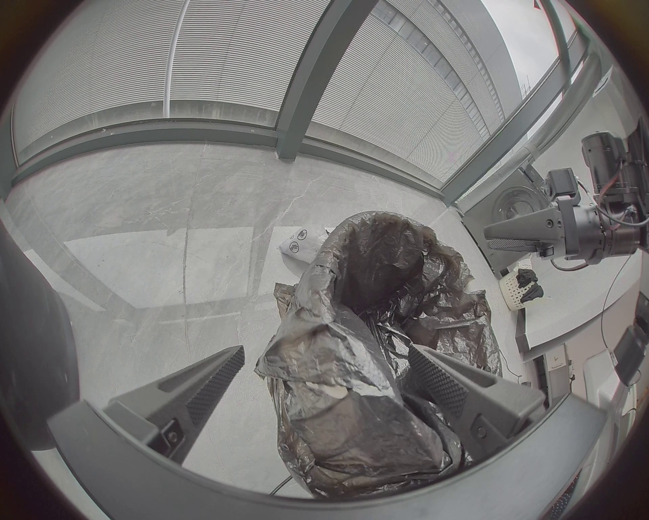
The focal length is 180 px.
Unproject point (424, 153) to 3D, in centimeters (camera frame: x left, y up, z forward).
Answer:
(-64.5, 69.3, 93.7)

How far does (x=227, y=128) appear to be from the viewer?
492 mm

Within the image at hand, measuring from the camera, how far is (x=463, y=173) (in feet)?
3.69

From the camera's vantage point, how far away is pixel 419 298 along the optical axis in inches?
8.55

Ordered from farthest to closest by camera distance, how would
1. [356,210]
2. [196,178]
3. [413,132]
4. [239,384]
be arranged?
[413,132] → [356,210] → [196,178] → [239,384]

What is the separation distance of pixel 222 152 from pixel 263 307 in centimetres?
54.0

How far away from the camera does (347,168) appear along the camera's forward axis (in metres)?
0.77

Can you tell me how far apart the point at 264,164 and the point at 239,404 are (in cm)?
63.9

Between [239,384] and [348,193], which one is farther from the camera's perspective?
[348,193]

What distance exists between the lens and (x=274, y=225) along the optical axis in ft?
1.37

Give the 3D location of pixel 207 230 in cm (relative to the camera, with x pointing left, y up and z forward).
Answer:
(25.5, 6.4, 33.2)

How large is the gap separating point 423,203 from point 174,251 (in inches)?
48.34

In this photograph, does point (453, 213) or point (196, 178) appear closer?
point (196, 178)

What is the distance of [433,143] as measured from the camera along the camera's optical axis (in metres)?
0.87

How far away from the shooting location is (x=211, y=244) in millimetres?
321

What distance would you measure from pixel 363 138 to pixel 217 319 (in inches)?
37.34

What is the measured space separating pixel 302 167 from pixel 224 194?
0.33 m

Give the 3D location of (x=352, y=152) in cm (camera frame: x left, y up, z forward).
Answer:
(-14.1, 55.1, 80.7)

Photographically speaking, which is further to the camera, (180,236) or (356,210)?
(356,210)

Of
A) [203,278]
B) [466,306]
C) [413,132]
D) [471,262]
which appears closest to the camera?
[466,306]

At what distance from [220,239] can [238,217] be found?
7.6 centimetres

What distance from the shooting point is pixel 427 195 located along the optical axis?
1.18m

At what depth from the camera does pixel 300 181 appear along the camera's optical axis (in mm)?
558
